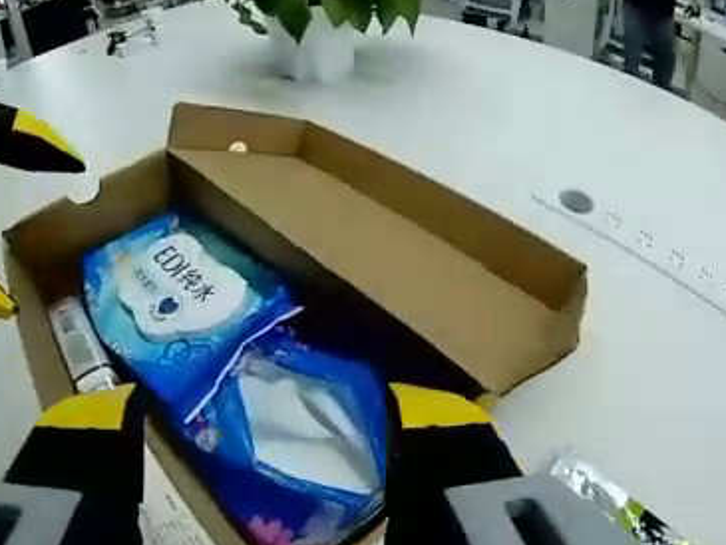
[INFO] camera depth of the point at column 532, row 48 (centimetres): 77.6
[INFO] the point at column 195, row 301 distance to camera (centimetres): 24.8
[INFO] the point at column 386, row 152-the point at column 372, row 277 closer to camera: point at column 372, row 277
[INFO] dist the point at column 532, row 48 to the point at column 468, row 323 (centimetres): 81.9
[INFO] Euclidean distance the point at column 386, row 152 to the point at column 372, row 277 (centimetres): 27.6
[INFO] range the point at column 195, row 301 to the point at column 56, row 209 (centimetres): 13.3
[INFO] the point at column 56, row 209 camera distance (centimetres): 24.5
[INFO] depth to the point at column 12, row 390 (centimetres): 22.5
